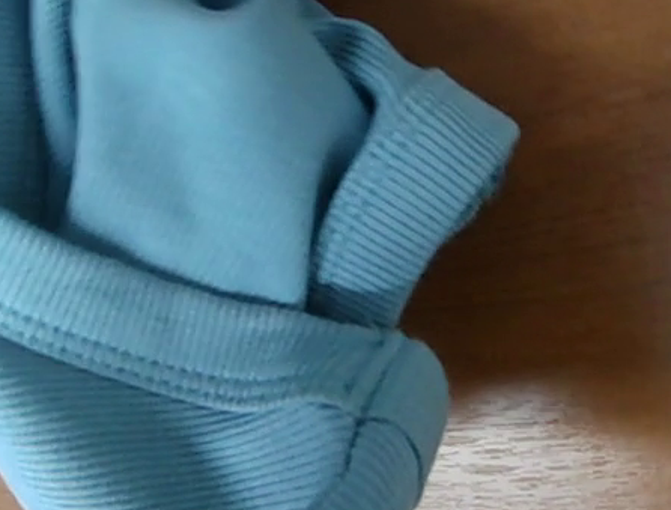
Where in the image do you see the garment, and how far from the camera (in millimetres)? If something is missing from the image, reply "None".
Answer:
<164, 202>, 92 mm
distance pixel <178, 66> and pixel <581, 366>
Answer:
104 mm
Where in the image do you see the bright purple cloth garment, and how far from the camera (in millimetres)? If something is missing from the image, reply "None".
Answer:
None
